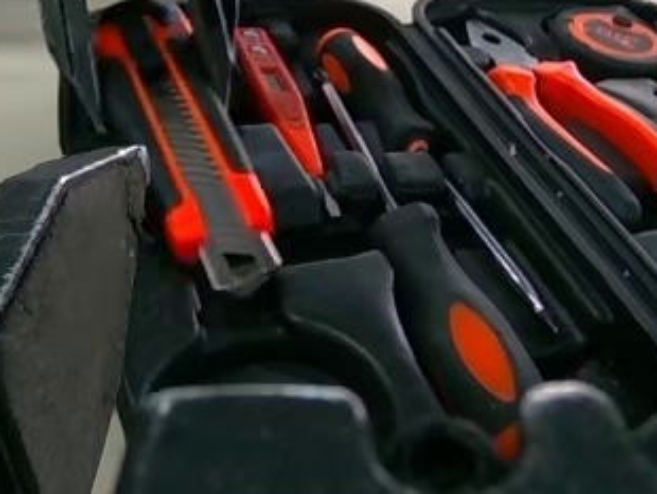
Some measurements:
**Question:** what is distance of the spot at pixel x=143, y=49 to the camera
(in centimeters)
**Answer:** The depth is 27.6 cm.

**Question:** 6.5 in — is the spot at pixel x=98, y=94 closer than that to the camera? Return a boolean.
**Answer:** False

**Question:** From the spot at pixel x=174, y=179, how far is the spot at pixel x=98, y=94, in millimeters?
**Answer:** roughly 51 mm

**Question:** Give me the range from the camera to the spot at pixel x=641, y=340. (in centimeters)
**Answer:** It's 21.7 cm away.

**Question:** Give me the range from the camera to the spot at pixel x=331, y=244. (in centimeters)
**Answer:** The depth is 25.5 cm.

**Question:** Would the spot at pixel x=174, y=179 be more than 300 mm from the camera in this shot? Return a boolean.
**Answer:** False

